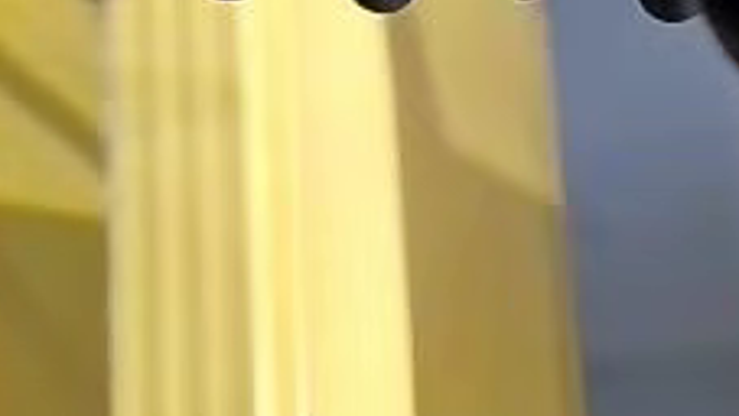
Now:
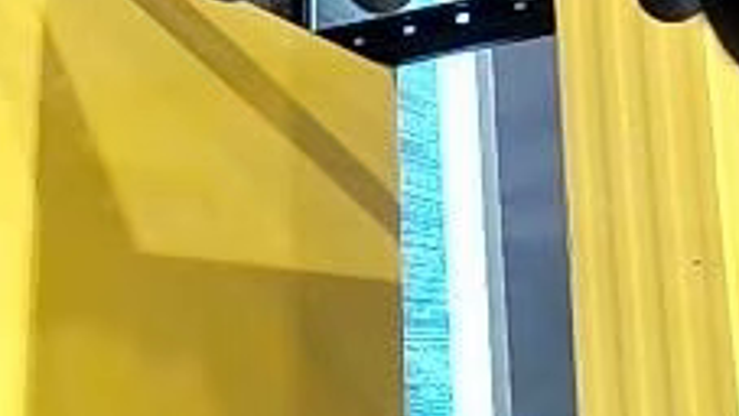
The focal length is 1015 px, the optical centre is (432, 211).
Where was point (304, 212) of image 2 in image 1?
out of view
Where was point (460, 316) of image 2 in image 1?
hidden
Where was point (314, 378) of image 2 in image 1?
out of view
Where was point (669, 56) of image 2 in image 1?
out of view
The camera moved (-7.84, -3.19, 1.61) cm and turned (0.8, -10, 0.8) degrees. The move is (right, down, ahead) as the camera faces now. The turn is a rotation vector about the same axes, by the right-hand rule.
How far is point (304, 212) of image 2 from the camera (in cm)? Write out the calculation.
Same point in image 1: out of view, so can't triangulate
Depth by eye ≈ 64.2 cm
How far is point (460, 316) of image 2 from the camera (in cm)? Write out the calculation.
Same point in image 1: hidden, so can't triangulate
Depth by eye ≈ 100.5 cm
